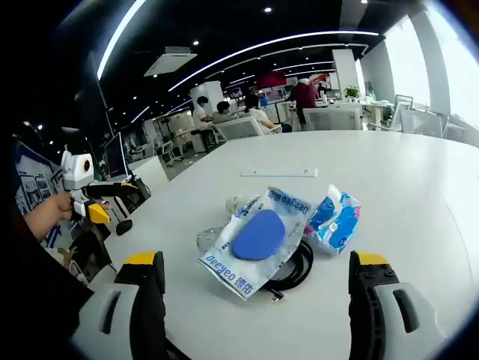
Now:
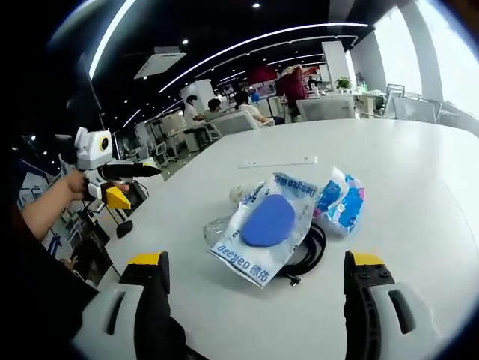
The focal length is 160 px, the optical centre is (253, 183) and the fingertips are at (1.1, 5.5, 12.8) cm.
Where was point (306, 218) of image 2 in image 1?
[296, 236]
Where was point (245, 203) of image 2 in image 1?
[237, 216]
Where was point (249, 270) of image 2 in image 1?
[234, 282]
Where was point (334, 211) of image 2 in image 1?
[325, 230]
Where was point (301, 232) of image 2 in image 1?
[289, 249]
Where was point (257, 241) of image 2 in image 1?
[245, 254]
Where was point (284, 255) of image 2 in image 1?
[270, 270]
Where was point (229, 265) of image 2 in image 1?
[216, 276]
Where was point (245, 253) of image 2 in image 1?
[232, 266]
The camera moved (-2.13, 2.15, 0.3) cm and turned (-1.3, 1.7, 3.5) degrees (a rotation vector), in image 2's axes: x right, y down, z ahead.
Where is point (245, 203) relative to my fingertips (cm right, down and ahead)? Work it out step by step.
In image 1: (237, 216)
Lens distortion: small
Without the rotation = (237, 216) rotated by (1.3, -1.7, -3.5) degrees = (234, 213)
Parallax in x = 234 - 245 = -11 px
Pixels from centre = 234 - 253 = -19 px
Depth = (focal length × move right - pixels from centre × move ahead) / parallax = (160 × (-2.13) - (-19) × 0.3) / (-11) = (-340.8 - (-5.7)) / (-11) = -335.1 / (-11) = 30.5 cm
Right of the camera ≈ -1.7 cm
Down from the camera ≈ 3.9 cm
From the fingertips = (right, down, depth) - fingertips = (-1.7, 3.9, 30.5) - (1.1, 5.5, 12.8) = (-2.8, -1.6, 17.7) cm
Would closing now pinch that exact spot? no
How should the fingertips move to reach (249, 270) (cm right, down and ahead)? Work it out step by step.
In image 1: (234, 282)
Lens distortion: too large to triangulate
Depth ≈ 21.9 cm
Right of the camera ≈ -0.6 cm
Down from the camera ≈ 13.3 cm
From the fingertips = (right, down, depth) - fingertips = (-0.6, 13.3, 21.9) - (1.1, 5.5, 12.8) = (-1.7, 7.8, 9.1) cm
Would closing now pinch that exact spot? no
